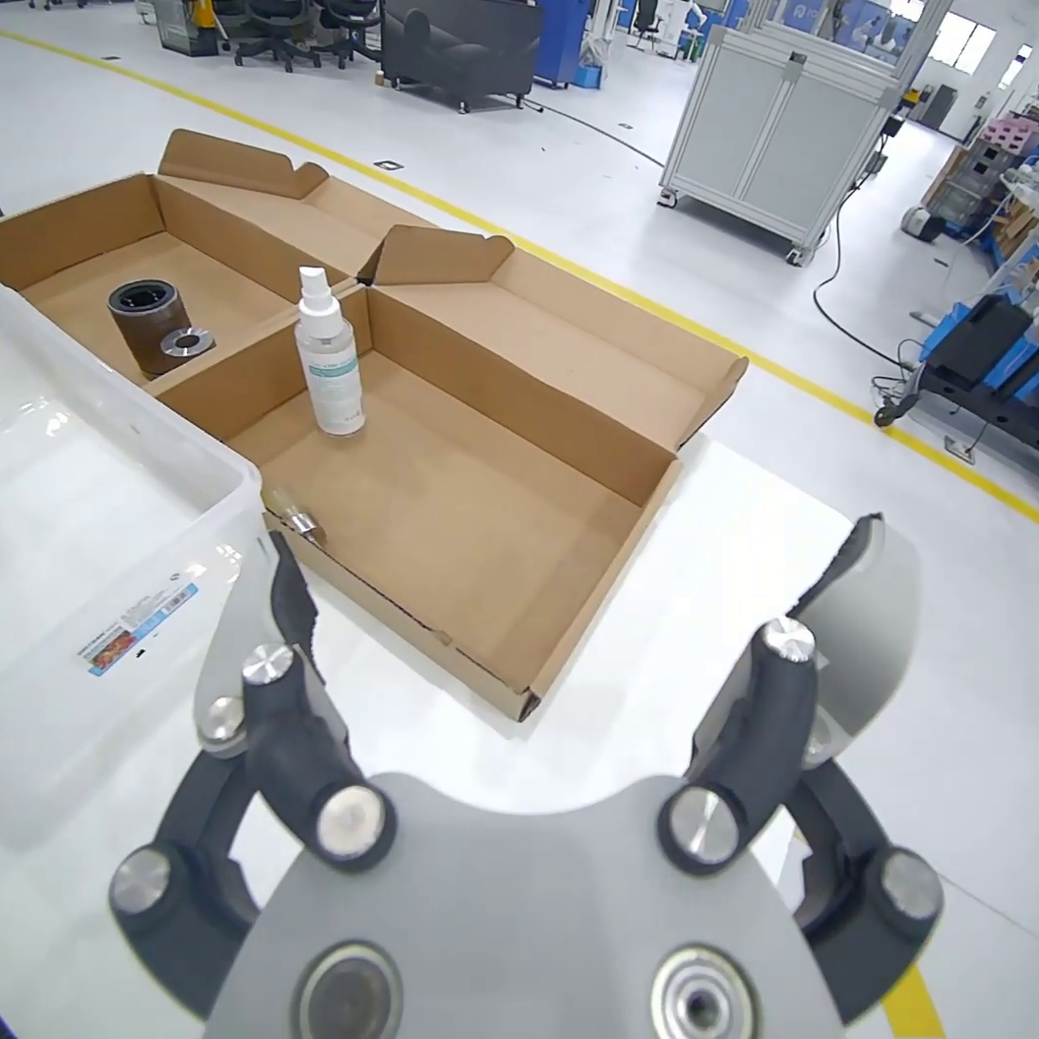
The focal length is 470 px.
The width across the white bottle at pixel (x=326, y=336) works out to 4 centimeters.
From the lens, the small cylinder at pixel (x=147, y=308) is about 35 centimeters away.
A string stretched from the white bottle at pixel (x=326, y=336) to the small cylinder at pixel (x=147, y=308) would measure 16 centimeters.
